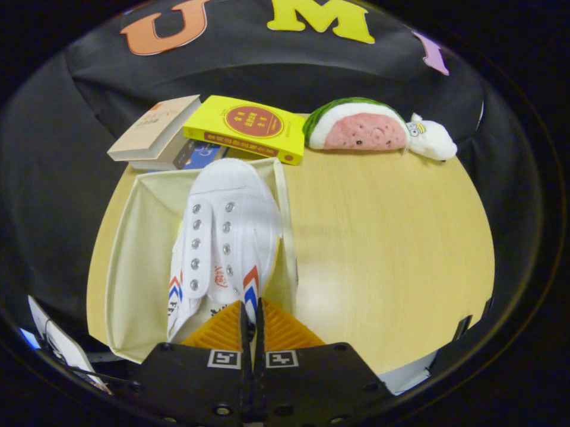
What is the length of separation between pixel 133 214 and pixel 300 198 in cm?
29.3

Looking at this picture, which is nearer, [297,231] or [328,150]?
[297,231]

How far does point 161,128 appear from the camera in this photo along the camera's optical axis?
0.31 meters

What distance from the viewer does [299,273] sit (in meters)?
0.29

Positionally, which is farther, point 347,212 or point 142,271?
point 347,212

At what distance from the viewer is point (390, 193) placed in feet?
1.29

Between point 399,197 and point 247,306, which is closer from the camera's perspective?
point 247,306

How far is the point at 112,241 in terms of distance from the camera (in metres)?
0.31

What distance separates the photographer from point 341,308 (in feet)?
0.86

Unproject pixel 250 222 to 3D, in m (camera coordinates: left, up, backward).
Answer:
(0.026, -0.007, -0.143)

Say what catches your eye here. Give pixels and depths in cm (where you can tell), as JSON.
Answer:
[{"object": "plush toy", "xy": [377, 127], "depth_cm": 36.6}, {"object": "white canvas shoe", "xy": [225, 236]}, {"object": "wooden bench", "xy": [383, 249], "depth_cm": 31.7}, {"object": "open cloth box", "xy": [139, 249], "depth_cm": 19.2}]

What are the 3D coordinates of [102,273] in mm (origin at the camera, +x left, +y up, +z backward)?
(407, -158, -259)

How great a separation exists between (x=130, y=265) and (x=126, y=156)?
12.18 inches

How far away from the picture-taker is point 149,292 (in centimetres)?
19.2

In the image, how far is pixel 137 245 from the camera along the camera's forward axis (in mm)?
188

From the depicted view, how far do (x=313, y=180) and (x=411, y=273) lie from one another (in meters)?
0.30

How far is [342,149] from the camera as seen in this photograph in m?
0.47
